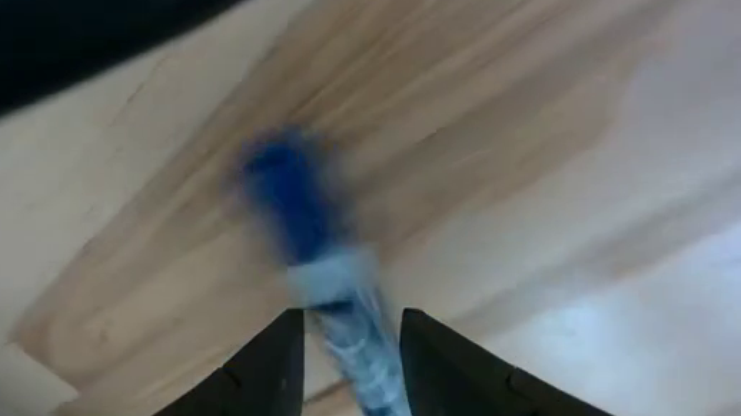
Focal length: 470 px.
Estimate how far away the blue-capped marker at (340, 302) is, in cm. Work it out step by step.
Real size ≈ 1.9 cm
Opposite edges: (315, 316), (377, 284)
Size in pixels = √((377 - 315)² + (316 - 284)²) = 70 px
Distance from the camera = focal length · real size / size in pixels = 470 · 1.9 / 70 = 12.8 cm
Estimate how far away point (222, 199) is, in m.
0.111
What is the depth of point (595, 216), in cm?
11.4
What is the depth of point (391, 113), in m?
0.101
